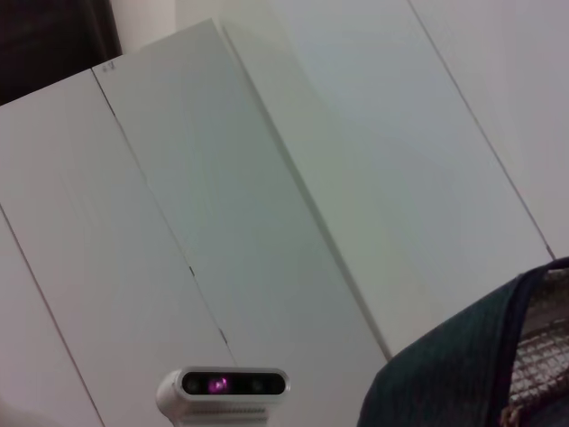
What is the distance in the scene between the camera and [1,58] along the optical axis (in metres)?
3.313

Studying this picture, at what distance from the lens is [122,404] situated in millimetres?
1256

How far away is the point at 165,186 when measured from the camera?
1315mm

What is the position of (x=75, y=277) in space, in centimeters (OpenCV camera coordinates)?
(-48.0, 14.7, 126.6)

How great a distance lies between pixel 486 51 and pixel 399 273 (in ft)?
1.775

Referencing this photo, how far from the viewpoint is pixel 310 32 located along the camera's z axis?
3.030ft

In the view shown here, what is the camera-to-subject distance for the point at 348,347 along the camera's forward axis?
4.349 feet

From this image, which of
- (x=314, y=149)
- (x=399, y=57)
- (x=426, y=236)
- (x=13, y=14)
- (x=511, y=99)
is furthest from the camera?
(x=13, y=14)

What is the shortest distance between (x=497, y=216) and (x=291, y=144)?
66.9 centimetres

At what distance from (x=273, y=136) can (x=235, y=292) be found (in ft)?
1.278

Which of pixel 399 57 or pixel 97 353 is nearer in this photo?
pixel 399 57

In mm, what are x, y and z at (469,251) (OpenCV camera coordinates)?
(263, 54, 776)

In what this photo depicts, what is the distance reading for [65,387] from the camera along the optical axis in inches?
48.89

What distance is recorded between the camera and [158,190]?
131.2cm

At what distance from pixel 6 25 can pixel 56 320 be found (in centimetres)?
248.2

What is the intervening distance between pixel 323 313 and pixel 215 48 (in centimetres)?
70.7

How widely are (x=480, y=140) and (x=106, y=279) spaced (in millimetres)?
929

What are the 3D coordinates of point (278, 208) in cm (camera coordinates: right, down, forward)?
(-1.5, -1.3, 133.7)

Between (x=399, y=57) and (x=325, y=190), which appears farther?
(x=325, y=190)

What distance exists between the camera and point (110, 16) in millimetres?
2783

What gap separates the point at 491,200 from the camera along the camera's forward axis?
680mm

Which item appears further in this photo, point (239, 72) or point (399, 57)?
point (239, 72)

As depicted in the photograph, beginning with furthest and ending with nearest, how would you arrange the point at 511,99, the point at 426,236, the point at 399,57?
the point at 426,236 → the point at 399,57 → the point at 511,99
